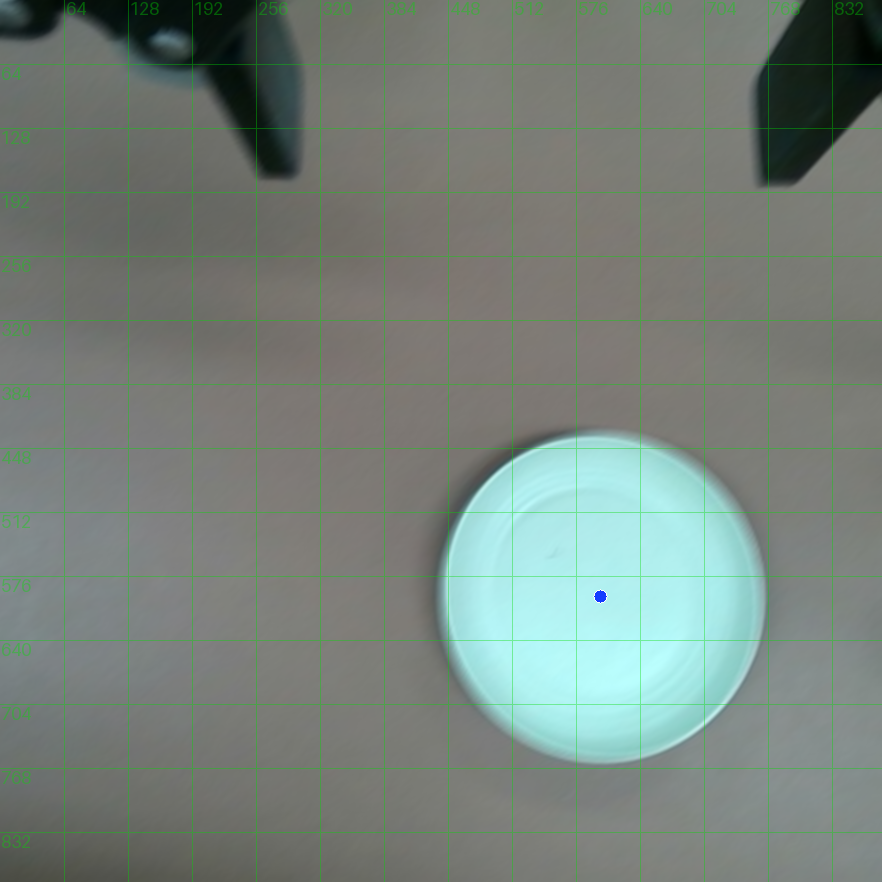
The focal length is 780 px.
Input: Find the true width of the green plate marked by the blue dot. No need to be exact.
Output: 23 cm, roughly.
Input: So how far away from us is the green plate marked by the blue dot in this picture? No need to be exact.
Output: About 56 cm from the camera.
